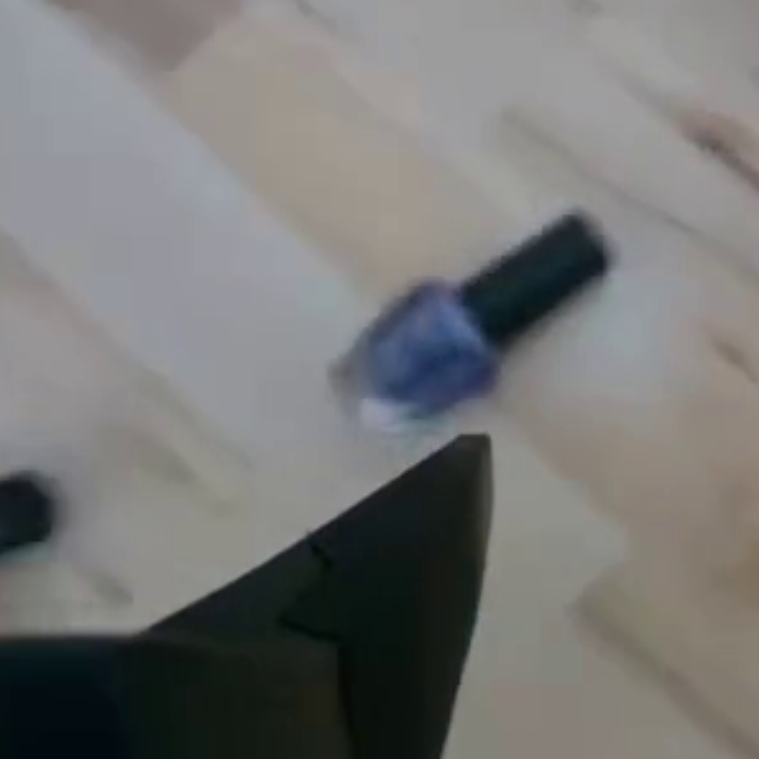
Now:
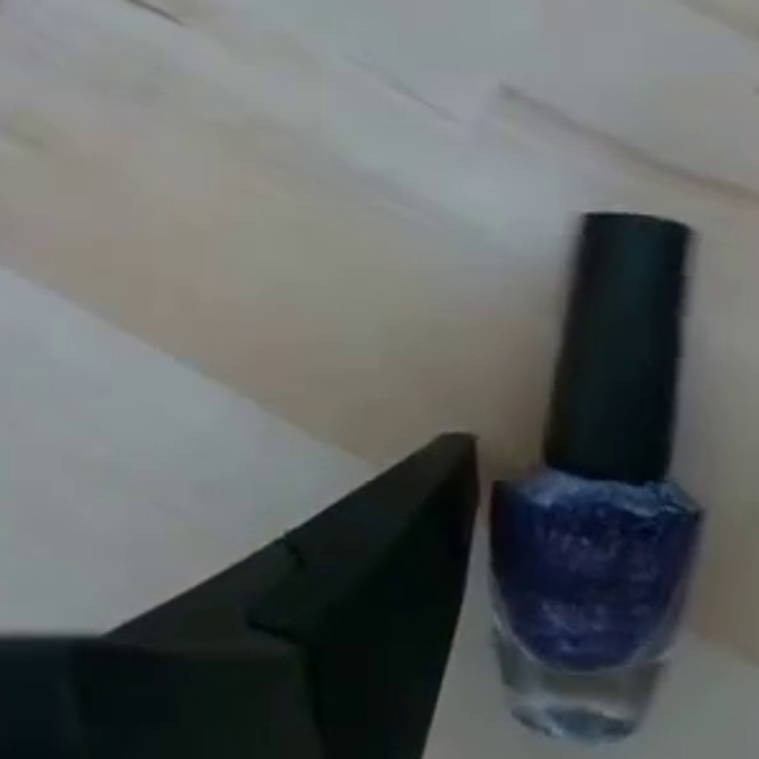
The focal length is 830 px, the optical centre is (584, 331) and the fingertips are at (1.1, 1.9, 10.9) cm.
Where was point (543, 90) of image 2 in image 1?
[530, 120]
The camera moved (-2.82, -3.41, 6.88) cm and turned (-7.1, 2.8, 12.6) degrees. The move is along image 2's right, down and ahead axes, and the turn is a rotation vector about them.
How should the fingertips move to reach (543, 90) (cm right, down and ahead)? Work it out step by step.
In image 1: (530, 120)
Lens distortion: small
With the camera's turn undone = (530, 120) rotated by (7.1, -2.8, -12.6) degrees = (428, 28)
Shift in x = 428 - 543 = -115 px
Pixels from centre = 428 - 584 = -156 px
Depth = (focal length * move right - pixels from centre * move ahead) / shift = (830 * (-2.82) - (-156) * 6.88) / (-115) = (-2340.6 - (-1073.28)) / (-115) = -1267.32 / (-115) = 11.0 cm
Right of the camera = (x - centre x) * depth / focal length = (543 - 584) * 11.0 / 830 = -0.5 cm
Down from the camera = (y - centre y) * depth / focal length = (90 - 331) * 11.0 / 830 = -3.2 cm
Offset = (right, down, depth) - fingertips = (-0.5, -3.2, 11.0) - (1.1, 1.9, 10.9) = (-1.6, -5.1, 0.1) cm
If I closed now, would that point be between the fingertips? no
